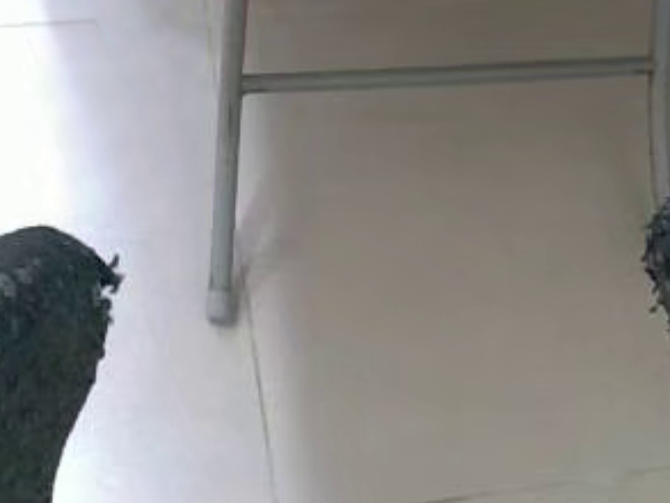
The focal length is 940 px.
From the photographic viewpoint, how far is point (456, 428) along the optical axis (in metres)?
0.89

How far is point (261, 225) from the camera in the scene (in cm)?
95.0

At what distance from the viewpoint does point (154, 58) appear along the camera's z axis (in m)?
1.02

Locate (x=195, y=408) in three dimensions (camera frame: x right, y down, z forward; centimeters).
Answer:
(-12.7, 14.1, 86.7)

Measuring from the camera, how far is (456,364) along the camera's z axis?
0.91 meters

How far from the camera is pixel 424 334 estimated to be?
92.4cm

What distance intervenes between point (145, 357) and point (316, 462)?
0.608 feet

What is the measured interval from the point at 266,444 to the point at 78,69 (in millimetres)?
454

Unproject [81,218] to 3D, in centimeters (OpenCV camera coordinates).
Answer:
(-25.3, -3.4, 92.9)

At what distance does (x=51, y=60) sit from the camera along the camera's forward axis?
1005mm

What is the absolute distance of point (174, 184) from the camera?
3.144 feet

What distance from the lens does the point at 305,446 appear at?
0.86 metres

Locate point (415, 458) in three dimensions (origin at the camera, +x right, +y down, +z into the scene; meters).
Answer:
(0.073, 0.187, 0.872)

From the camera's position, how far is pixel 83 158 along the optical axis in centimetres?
96.2
